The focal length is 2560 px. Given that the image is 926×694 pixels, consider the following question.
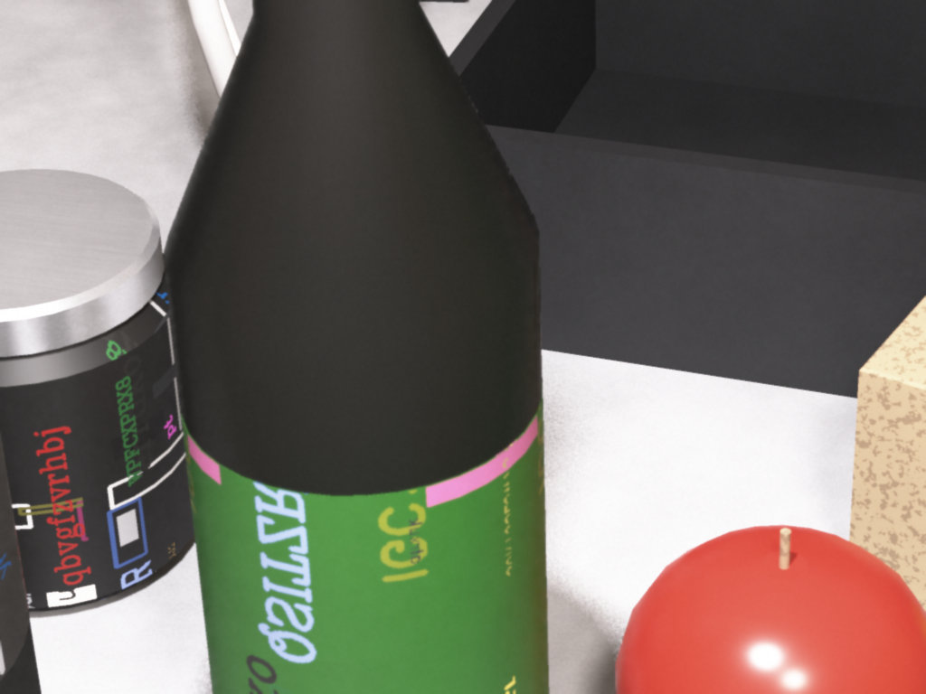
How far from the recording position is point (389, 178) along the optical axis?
48.2 centimetres

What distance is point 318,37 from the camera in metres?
0.475

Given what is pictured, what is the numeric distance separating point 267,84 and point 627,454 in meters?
0.315

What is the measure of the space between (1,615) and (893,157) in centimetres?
41.7

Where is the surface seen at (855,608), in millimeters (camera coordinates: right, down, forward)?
(91, 61, 596)

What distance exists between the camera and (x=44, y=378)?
0.672 metres

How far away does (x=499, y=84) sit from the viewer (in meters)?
0.867

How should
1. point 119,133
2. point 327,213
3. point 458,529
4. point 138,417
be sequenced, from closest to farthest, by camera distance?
1. point 327,213
2. point 458,529
3. point 138,417
4. point 119,133

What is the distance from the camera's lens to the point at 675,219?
30.76 inches

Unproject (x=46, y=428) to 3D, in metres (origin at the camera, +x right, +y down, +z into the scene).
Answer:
(-0.111, 0.022, 0.679)

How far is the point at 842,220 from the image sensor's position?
76.2 centimetres

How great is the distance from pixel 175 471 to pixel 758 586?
19.2 centimetres

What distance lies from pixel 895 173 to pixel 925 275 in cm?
15.0

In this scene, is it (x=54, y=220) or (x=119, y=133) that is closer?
(x=54, y=220)

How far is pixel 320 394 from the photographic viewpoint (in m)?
0.492

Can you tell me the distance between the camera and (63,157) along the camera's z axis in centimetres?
94.5

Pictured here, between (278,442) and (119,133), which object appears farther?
(119,133)

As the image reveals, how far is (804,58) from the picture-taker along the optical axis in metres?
0.954

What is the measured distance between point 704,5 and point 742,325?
20.2cm

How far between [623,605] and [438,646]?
0.190 meters

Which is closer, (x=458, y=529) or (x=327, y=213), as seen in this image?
(x=327, y=213)

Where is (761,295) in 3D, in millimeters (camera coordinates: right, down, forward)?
(92, -16, 786)

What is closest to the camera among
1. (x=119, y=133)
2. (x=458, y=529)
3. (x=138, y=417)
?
(x=458, y=529)
